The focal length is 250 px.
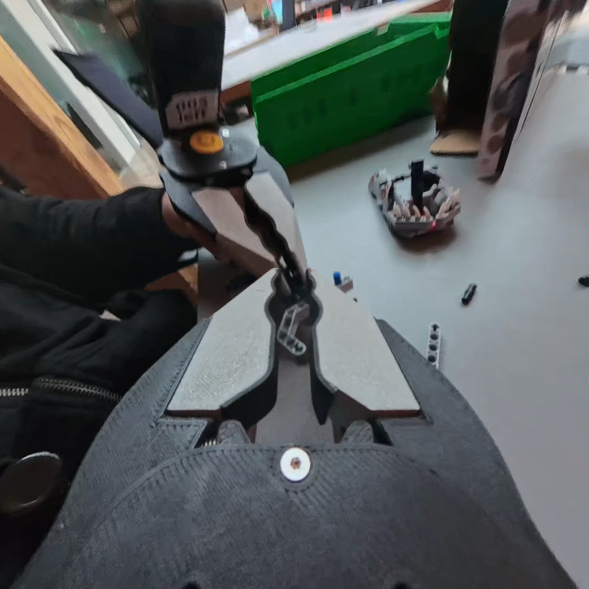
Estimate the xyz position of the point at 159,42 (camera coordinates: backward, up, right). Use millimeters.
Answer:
(-137, 139, -75)

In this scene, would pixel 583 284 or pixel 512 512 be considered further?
pixel 583 284

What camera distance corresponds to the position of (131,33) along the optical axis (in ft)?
14.92

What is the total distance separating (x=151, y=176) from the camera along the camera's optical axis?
3223 millimetres

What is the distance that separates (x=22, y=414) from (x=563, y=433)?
1.027 feet

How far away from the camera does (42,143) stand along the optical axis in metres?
0.67

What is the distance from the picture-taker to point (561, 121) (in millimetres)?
287

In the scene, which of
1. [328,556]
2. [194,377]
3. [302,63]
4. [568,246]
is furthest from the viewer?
[302,63]

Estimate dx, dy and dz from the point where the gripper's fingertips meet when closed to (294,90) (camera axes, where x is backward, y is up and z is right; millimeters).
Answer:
(-181, 261, 0)

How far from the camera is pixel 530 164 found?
256 millimetres

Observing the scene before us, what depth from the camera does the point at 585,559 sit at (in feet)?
0.33

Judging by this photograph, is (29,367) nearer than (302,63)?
Yes

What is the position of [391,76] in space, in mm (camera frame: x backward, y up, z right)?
(-344, 303, 135)

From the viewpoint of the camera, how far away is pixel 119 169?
3.78 m

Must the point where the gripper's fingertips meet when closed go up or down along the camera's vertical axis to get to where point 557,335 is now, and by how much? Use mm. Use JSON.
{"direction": "down", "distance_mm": 39}

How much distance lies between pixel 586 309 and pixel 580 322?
11 millimetres

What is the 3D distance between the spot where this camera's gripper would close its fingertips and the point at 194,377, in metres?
0.09

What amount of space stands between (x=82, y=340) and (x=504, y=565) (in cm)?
28.2

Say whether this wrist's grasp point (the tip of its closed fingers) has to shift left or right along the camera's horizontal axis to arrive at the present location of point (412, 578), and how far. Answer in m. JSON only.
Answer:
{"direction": "right", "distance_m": 0.018}

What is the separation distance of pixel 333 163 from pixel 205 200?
278mm

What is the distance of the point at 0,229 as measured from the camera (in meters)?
0.26

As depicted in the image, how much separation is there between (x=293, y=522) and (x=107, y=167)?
3.787ft

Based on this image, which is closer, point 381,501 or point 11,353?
point 381,501

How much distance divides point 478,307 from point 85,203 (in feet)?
1.39

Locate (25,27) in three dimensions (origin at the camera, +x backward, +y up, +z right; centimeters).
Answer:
(-278.5, 301.0, -303.1)

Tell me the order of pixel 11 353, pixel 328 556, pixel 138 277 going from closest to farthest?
pixel 328 556
pixel 11 353
pixel 138 277

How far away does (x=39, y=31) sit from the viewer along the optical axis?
3.00 m
